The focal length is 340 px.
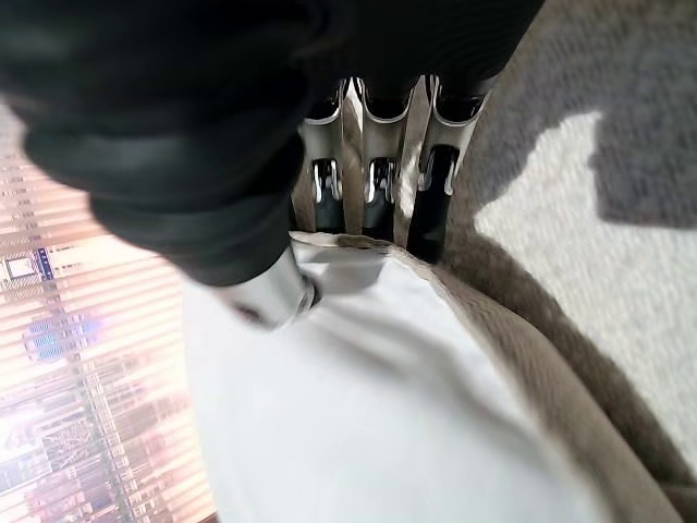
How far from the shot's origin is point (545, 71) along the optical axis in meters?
0.115

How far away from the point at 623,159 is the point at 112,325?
0.944 meters

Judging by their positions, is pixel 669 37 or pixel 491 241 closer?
pixel 669 37

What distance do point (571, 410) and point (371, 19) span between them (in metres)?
0.117

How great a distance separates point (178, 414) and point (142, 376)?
5.01 inches

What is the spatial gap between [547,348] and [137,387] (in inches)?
35.69

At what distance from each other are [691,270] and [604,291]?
0.026 meters

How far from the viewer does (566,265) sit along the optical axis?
132 millimetres

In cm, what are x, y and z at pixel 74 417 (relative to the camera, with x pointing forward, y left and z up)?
(74.1, 56.1, -30.4)

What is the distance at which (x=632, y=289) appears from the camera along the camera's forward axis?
11.8cm

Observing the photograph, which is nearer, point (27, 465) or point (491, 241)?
point (491, 241)

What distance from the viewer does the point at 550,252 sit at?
0.136 m

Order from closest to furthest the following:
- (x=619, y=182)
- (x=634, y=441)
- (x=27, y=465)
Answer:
(x=619, y=182)
(x=634, y=441)
(x=27, y=465)

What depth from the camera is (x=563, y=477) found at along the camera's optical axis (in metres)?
0.098

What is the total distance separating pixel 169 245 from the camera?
0.223 feet

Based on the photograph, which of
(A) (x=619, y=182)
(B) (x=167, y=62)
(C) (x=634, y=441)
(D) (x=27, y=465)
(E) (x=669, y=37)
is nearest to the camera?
(B) (x=167, y=62)

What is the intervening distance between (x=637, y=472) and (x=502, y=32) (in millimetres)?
122

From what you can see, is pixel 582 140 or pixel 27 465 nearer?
pixel 582 140

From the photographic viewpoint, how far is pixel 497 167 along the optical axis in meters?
0.141

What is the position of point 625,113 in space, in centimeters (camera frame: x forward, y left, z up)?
(10.2, -8.7, 4.9)

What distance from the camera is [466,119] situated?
115 mm

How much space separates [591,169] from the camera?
11.5 centimetres

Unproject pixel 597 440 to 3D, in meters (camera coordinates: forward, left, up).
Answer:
(0.100, -0.077, -0.048)
